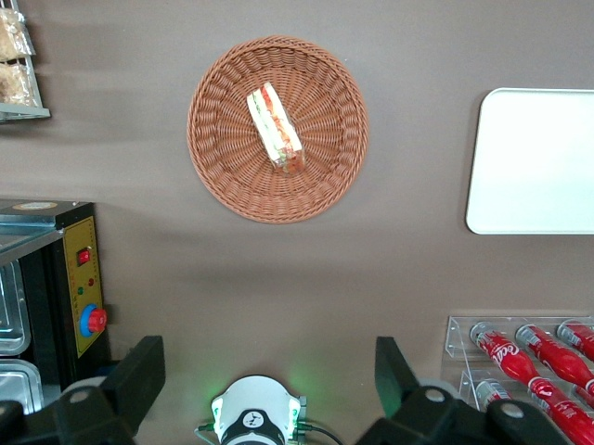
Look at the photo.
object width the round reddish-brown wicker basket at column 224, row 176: 29.3 cm
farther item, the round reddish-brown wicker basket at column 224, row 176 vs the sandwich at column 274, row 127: the round reddish-brown wicker basket
